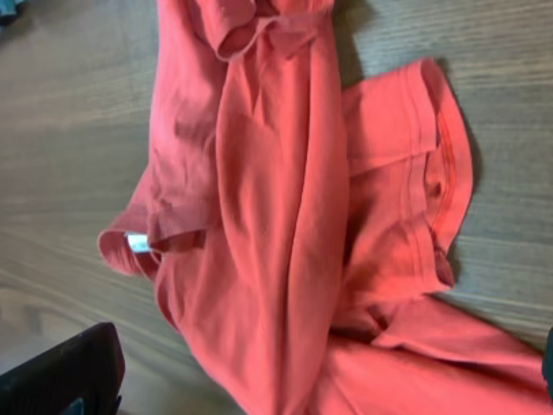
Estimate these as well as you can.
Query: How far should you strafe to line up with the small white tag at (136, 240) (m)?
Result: 0.164 meters left
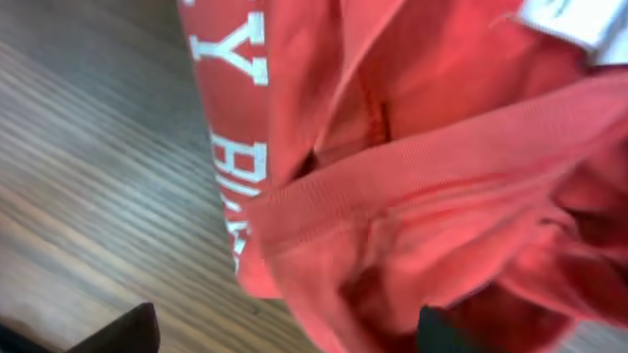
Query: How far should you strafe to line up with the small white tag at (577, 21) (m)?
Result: 0.066 meters right
